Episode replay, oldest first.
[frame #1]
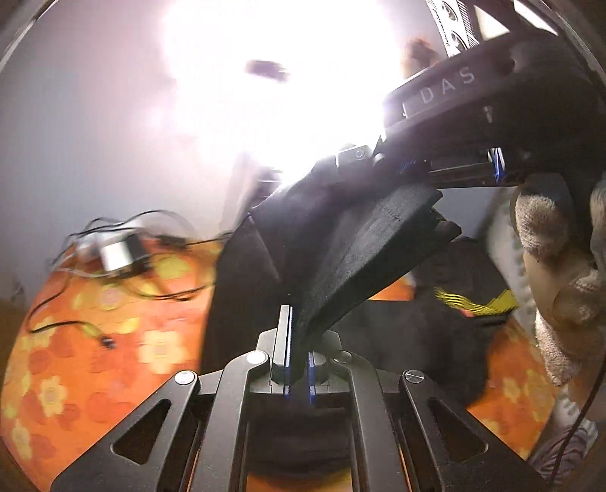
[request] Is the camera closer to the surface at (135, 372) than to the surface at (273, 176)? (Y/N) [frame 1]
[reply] Y
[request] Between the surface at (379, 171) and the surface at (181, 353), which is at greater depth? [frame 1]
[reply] the surface at (181, 353)
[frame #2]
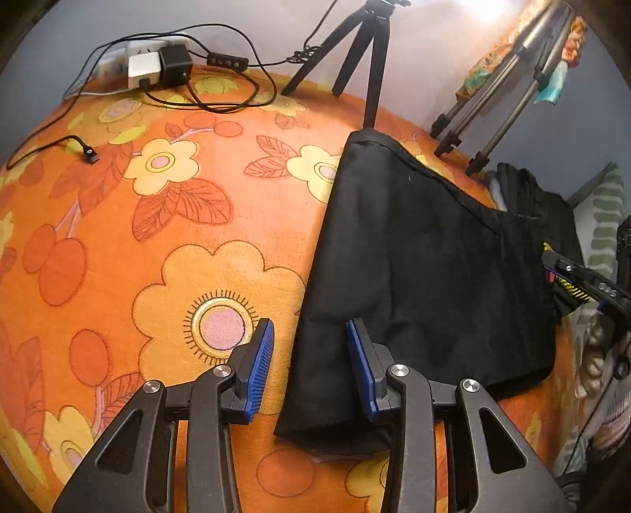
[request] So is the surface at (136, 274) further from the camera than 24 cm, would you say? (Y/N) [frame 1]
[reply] Y
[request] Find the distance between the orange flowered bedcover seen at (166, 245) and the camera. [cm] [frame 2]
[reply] 13 cm
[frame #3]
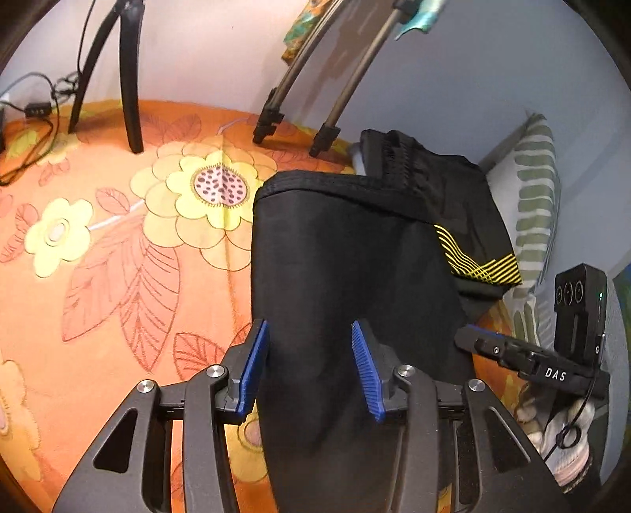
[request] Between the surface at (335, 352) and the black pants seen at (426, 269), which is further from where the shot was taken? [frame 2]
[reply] the black pants seen at (426, 269)
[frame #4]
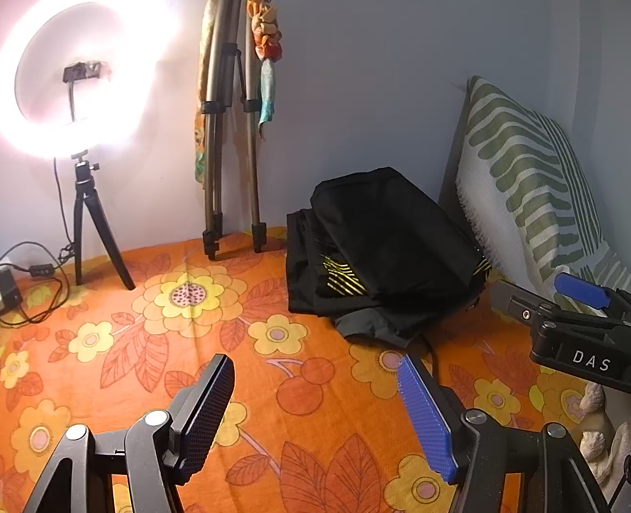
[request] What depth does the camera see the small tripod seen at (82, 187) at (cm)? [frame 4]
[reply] 32 cm
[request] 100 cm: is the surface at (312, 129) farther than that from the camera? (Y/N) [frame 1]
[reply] N
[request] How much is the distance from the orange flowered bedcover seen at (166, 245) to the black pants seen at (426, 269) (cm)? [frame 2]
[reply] 18 cm
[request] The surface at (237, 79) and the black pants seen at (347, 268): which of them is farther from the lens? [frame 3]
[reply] the surface at (237, 79)
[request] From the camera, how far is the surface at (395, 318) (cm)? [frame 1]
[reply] 35 cm
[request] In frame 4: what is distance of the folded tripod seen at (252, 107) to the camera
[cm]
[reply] 39 cm
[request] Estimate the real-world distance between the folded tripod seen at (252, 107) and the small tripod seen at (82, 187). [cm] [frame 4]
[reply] 27 cm
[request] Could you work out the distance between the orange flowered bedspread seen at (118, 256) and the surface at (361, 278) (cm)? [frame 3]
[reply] 17 cm
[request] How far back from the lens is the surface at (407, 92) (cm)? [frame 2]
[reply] 31 cm
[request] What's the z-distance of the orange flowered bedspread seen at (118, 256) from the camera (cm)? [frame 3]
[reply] 13 cm
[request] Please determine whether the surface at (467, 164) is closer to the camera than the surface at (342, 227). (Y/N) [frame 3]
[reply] N
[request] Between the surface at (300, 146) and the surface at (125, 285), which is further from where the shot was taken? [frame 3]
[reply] the surface at (300, 146)
